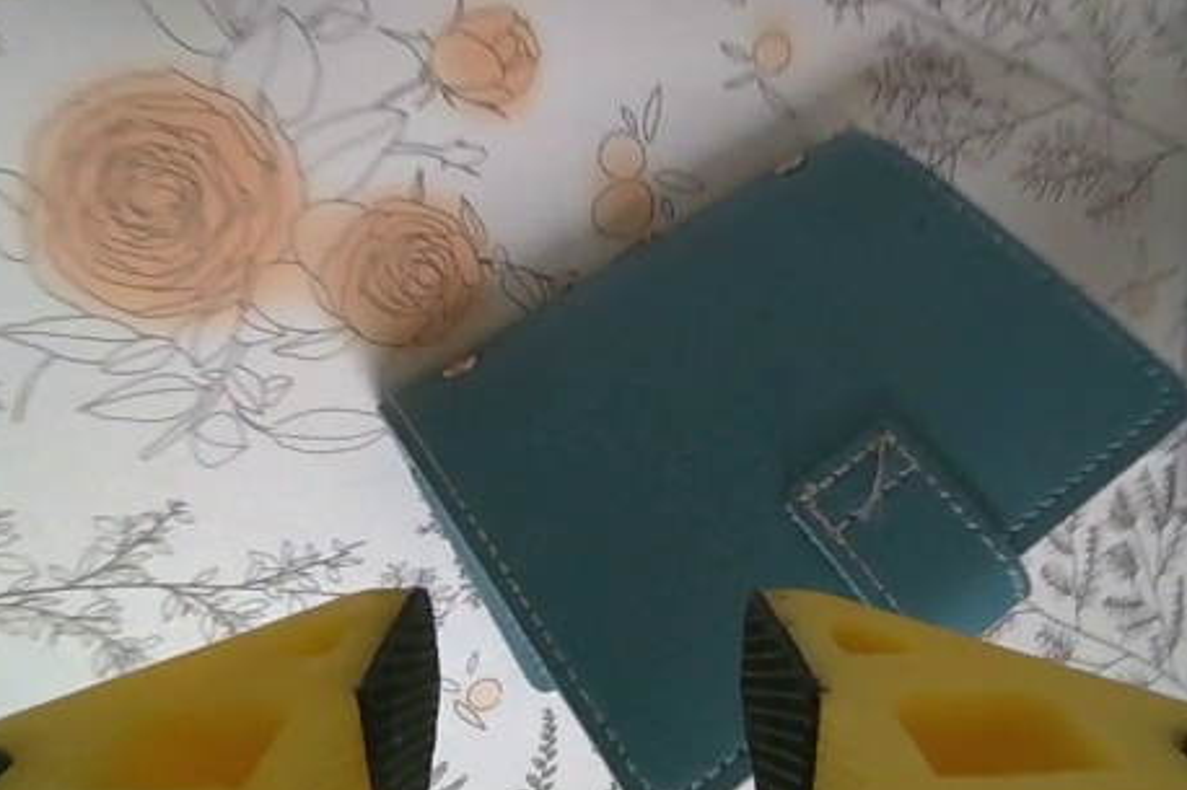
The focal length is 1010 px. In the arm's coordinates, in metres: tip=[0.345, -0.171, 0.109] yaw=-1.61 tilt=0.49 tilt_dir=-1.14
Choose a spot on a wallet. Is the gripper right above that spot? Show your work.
Wallet: pixel (776, 395)
Spot straight below the gripper: (358, 353)
Offset right in the image ≈ 0.055 m
Offset up in the image ≈ -0.003 m
Image right, in the arm's axes = (cos(yaw), sin(yaw)) = (cos(-1.61), sin(-1.61)) = (-0.039, -0.999)
Image up, in the arm's axes = (-sin(yaw), cos(yaw)) = (0.999, -0.039)
Move = offset right × image right + offset up × image up = 0.055 × (-0.039, -0.999) + (-0.003) × (0.999, -0.039) = (-0.005, -0.055) m
New position = tip + move = (0.345, -0.171) + (-0.005, -0.055) = (0.340, -0.226) m
Distance to move = √((-0.005)² + (-0.055)²) = 0.055 m
Lined up (within 0.02 m)? 0.055 ≥ 0.02, so no
